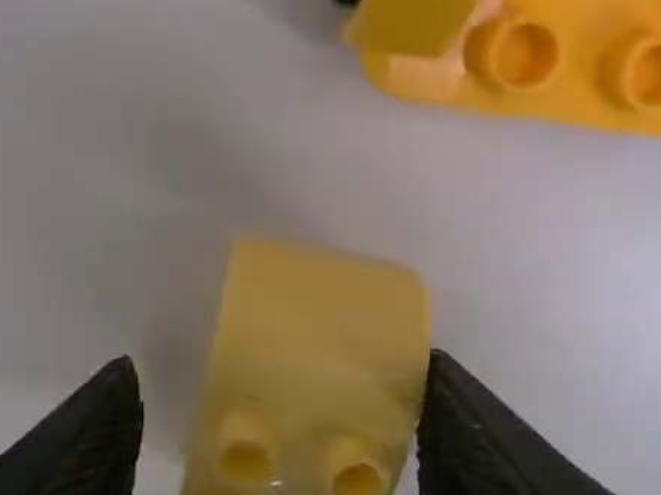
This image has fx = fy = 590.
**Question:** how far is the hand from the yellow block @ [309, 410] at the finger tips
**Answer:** About 17 mm.

